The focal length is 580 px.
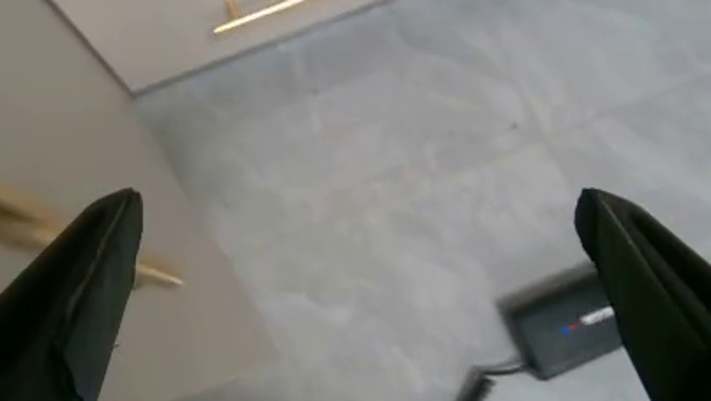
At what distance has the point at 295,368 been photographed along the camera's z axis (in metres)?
0.75

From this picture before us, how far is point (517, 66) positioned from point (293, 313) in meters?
0.48

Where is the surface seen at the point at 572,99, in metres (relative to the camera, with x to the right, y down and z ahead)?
(0.306, -0.142, 0.842)

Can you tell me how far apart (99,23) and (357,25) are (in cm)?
39.9

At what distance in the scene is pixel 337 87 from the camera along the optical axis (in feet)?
2.76

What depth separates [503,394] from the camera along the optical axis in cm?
74.3

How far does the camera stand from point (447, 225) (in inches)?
31.44

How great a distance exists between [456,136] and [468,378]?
1.085ft

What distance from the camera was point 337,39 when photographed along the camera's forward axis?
84.5 centimetres

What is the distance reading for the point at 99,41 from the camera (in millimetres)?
573

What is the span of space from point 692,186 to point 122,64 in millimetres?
742

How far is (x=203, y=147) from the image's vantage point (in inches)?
32.13

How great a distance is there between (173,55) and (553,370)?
1.977 ft

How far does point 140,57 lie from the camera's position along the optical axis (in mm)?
621

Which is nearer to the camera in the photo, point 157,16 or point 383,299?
point 157,16

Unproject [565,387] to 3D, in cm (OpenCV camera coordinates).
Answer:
(26.8, 24.1, 74.9)

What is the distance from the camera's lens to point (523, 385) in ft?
2.45

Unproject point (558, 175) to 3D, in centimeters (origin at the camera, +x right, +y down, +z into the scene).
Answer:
(27.7, -3.3, 81.3)

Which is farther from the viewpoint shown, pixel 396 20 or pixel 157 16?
pixel 396 20

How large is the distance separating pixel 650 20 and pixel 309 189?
555mm
